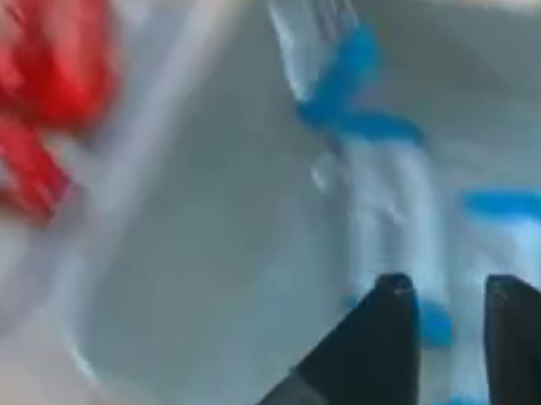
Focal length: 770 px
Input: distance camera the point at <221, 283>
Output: 28.3 cm
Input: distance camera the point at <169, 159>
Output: 22.7 cm
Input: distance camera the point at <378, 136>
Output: 30.2 cm
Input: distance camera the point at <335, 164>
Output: 30.8 cm
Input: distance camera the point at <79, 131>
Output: 32.8 cm
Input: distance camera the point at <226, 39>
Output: 24.8 cm
